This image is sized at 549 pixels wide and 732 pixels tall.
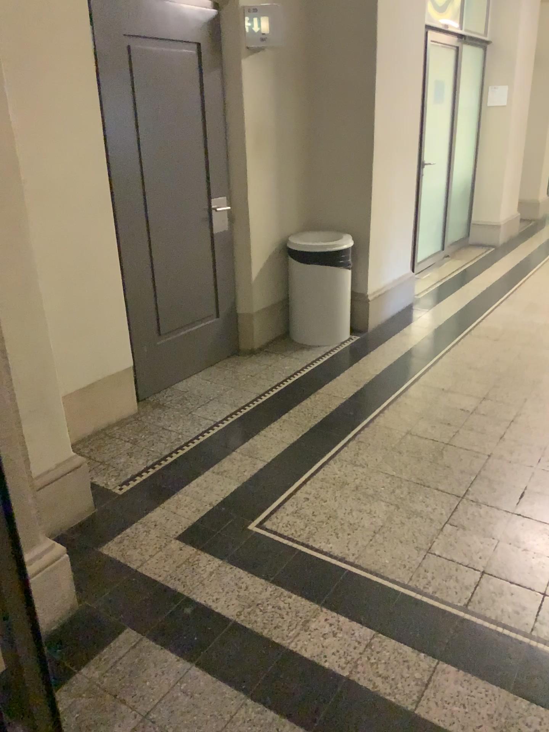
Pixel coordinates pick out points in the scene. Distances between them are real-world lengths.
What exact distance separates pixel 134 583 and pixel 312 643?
2.16ft

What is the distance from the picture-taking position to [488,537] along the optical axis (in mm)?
2271

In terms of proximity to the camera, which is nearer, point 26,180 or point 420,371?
point 26,180

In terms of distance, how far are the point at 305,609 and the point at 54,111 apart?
223 centimetres

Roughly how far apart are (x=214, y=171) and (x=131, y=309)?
105cm

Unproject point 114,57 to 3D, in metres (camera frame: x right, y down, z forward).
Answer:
(-0.75, -1.42, 2.86)

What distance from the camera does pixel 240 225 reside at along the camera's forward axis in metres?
3.91

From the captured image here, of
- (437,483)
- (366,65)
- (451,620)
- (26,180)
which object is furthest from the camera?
(366,65)

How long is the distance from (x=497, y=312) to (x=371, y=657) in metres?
3.52

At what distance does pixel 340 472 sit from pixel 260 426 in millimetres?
586

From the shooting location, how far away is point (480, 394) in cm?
342

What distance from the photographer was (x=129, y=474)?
2748mm

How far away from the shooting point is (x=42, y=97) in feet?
8.27

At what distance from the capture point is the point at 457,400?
3.38 m

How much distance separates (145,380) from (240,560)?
1.53m

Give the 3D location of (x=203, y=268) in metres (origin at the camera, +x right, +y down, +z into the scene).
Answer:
(-0.43, -0.55, 3.75)

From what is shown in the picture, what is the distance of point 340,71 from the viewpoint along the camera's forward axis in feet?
13.3

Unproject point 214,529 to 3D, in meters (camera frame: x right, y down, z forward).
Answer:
(-0.23, 0.67, 2.38)

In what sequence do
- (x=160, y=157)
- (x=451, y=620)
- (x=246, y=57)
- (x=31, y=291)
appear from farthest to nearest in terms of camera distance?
1. (x=246, y=57)
2. (x=160, y=157)
3. (x=31, y=291)
4. (x=451, y=620)

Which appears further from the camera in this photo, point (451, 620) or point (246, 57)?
point (246, 57)

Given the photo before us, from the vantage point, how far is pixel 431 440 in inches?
117

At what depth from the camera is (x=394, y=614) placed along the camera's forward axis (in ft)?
6.36

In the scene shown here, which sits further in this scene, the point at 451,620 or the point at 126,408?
the point at 126,408
